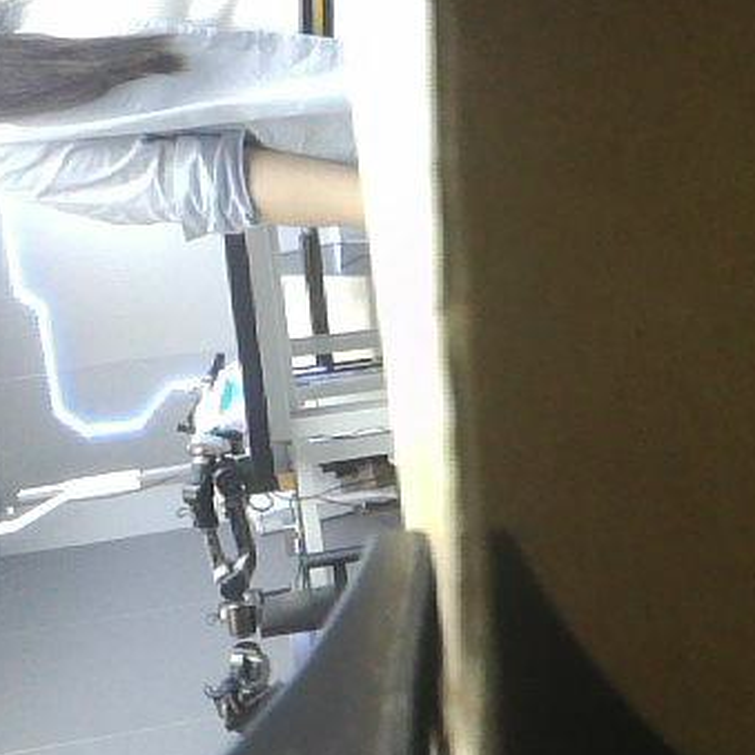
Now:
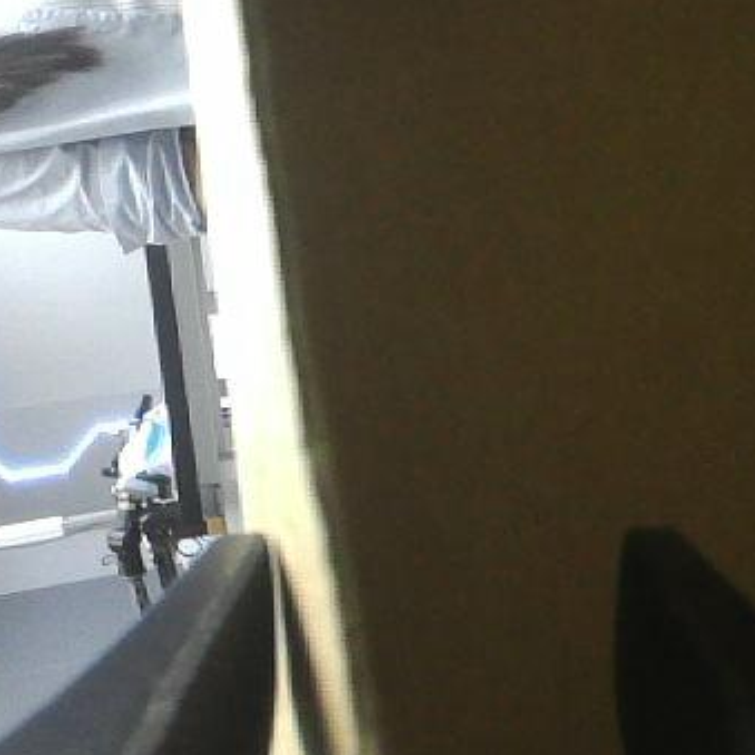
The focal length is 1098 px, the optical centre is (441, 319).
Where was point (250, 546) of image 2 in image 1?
moved
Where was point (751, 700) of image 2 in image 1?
on the gripper
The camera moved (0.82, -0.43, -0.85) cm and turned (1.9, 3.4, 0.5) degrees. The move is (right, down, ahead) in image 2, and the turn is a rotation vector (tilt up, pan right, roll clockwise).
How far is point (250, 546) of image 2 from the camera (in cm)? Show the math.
Same point in image 1: it moved, so can't triangulate
Depth ≈ 11.1 cm
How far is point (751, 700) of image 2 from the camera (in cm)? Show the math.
Same point in image 1: it moves with the camera, so can't triangulate
Depth ≈ 8.2 cm
